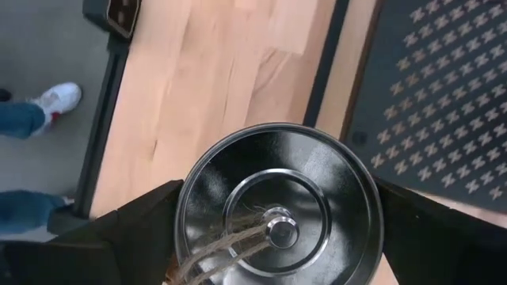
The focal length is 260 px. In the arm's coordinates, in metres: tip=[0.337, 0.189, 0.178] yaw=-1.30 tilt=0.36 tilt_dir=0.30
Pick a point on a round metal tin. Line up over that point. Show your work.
Round metal tin: pixel (276, 201)
Spot straight below the gripper: (275, 188)
Error right in the image ≈ 0.000 m
Error up in the image ≈ -0.003 m
Image right, in the arm's axes = (cos(yaw), sin(yaw)) = (cos(-1.30), sin(-1.30)) = (0.267, -0.964)
Image up, in the arm's axes = (-sin(yaw), cos(yaw)) = (0.964, 0.267)
Move = error right × image right + error up × image up = 0.000 × (0.267, -0.964) + (-0.003) × (0.964, 0.267) = (-0.003, -0.001) m
Target = tip + move = (0.337, 0.189) + (-0.003, -0.001) = (0.334, 0.188) m
Distance to move = √((-0.003)² + (-0.001)²) = 0.003 m
Lined up before the move (within 0.02 m)? 0.003 < 0.02, so yes
